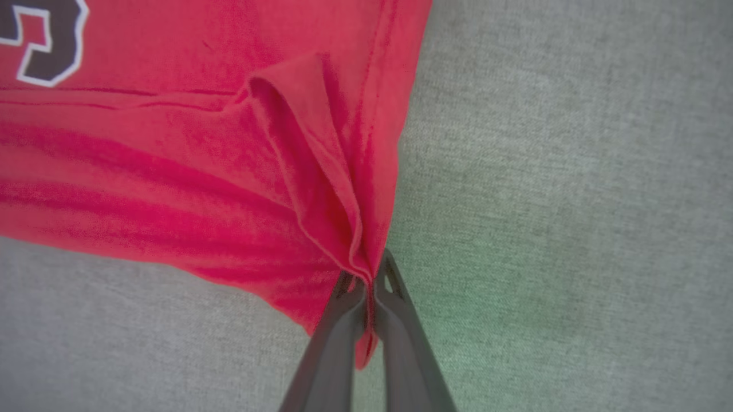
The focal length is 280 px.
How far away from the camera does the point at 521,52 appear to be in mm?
101

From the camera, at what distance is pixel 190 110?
0.105 metres

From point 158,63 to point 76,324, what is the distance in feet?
0.403

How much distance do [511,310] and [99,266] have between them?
0.559ft

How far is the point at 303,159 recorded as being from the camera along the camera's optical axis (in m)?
0.104

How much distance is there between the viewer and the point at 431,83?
0.337ft

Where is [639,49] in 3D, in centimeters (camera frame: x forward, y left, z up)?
(10.0, -10.2, 5.8)

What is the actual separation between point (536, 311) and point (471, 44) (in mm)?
102

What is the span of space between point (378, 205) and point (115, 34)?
122 millimetres

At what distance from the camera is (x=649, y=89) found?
0.100m

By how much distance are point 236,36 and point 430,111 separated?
3.05 inches

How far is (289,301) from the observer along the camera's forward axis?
0.354 ft

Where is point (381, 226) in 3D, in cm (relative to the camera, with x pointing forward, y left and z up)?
(9.8, -0.6, -0.8)

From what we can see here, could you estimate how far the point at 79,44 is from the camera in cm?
10.7

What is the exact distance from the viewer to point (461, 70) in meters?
0.102

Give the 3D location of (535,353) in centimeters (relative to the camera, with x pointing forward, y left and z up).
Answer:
(10.7, -6.5, -5.7)

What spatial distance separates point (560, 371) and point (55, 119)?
8.89 inches

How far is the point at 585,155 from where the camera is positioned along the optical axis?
0.102 meters
